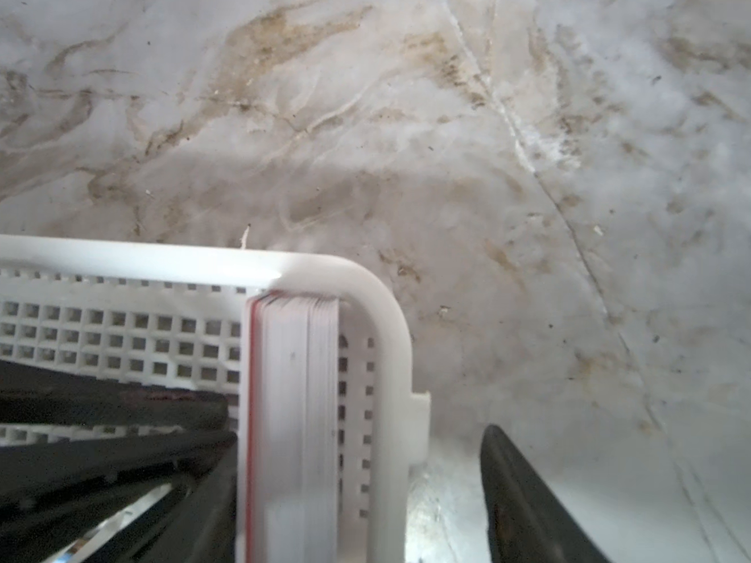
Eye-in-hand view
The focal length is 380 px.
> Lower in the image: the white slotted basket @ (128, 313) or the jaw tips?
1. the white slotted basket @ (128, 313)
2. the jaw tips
2
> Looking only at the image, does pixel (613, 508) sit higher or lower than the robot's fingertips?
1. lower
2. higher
1
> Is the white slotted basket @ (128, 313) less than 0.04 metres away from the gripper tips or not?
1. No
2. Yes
1
